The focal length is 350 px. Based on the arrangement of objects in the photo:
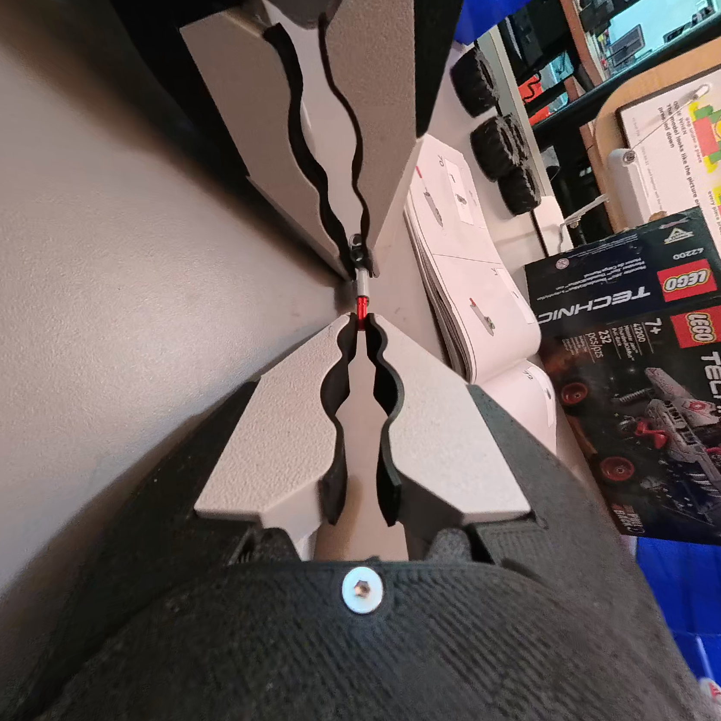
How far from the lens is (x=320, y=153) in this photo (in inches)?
6.94

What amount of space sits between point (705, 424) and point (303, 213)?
1.230ft

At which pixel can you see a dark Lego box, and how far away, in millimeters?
(664, 382), 299 millimeters

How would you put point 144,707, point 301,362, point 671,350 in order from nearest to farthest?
point 144,707 < point 301,362 < point 671,350

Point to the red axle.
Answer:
[361,311]

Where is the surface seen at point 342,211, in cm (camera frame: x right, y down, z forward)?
(-1.0, -7.9, 17.9)

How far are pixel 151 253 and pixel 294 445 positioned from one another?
81mm

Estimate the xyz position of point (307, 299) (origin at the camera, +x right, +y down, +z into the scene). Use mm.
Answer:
(-23, -27, 151)

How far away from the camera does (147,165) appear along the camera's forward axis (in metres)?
0.113

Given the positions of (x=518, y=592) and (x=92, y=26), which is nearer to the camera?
(x=518, y=592)

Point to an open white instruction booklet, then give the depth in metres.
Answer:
(463,293), 0.231 metres

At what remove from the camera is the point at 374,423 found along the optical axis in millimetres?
164

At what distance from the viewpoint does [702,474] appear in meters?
0.320

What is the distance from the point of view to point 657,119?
0.339m

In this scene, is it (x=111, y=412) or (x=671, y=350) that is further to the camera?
(x=671, y=350)

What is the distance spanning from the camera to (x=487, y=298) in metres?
0.253

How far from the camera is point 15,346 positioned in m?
0.084

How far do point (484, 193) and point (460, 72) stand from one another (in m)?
0.121

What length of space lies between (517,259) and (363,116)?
308 mm

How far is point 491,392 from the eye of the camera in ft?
0.772
